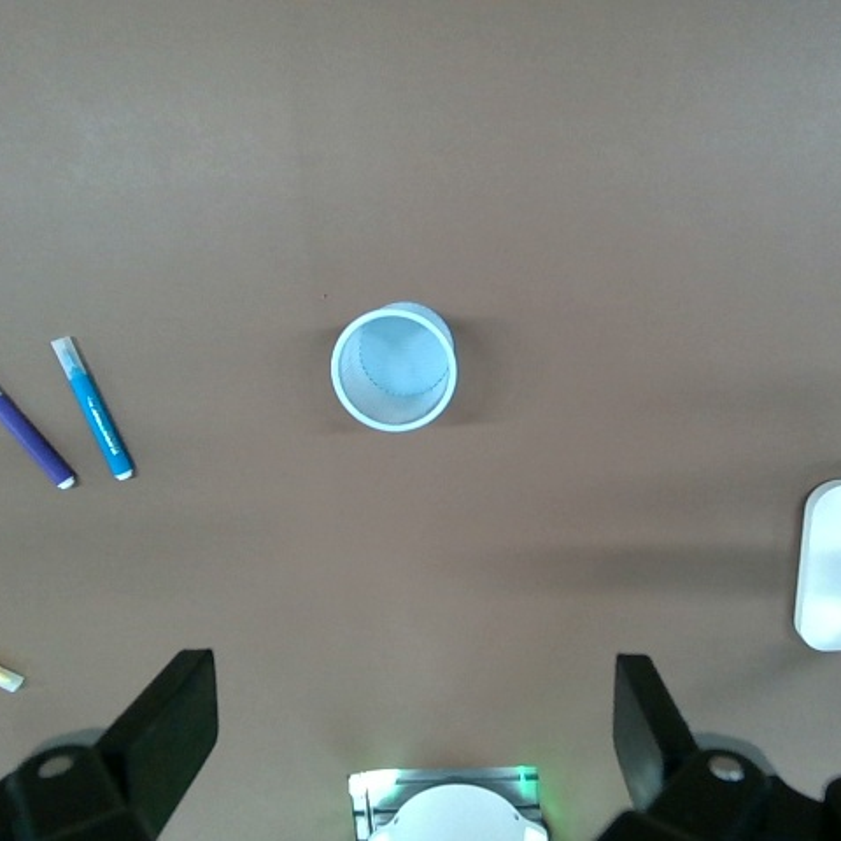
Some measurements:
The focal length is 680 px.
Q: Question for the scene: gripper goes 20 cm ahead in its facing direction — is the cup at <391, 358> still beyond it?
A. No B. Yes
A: B
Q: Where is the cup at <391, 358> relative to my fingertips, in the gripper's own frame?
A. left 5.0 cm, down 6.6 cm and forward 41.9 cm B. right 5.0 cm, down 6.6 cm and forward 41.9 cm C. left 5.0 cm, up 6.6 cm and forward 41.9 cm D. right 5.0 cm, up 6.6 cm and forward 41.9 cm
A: C
